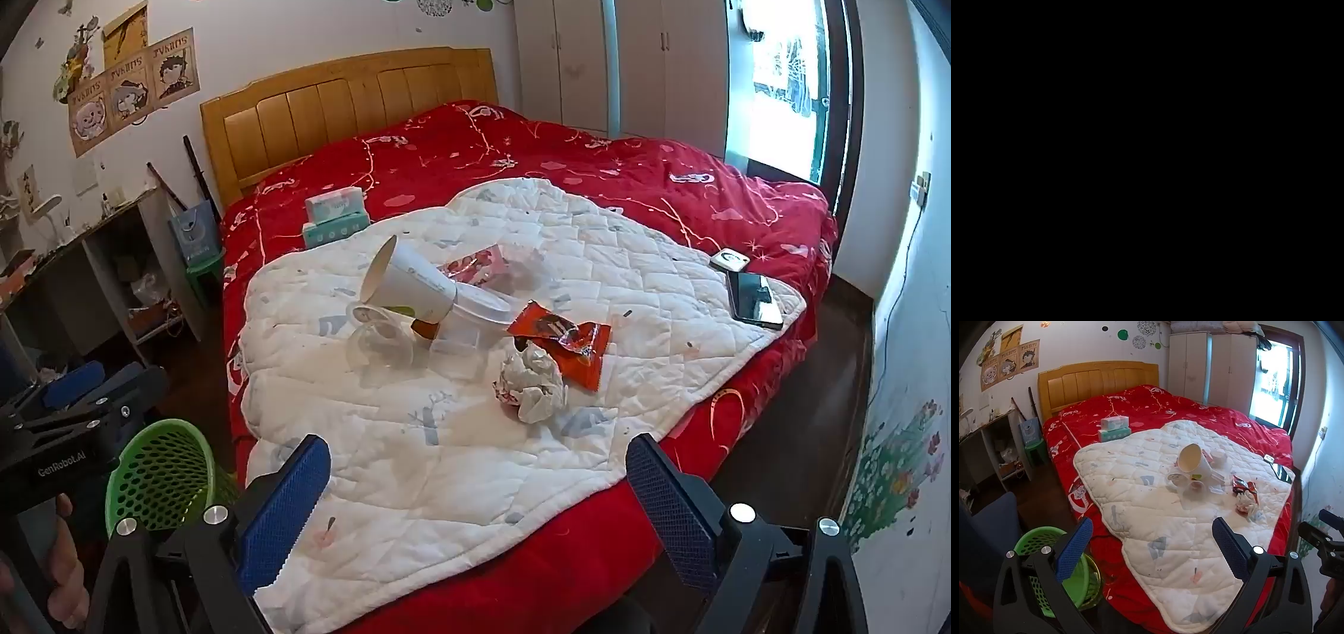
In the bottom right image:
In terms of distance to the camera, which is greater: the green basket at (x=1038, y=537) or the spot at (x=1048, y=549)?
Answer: The green basket at (x=1038, y=537) is farther.
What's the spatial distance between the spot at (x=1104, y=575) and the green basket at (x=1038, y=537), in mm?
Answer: I'd say 237 millimeters.
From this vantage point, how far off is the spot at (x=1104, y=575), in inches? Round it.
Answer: About 12 inches.
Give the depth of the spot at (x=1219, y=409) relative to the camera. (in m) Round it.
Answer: I'd estimate 1.37 meters.
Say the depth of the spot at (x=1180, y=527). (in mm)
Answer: 294 millimeters.
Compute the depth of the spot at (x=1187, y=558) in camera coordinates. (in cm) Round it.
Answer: Roughly 25 centimeters.
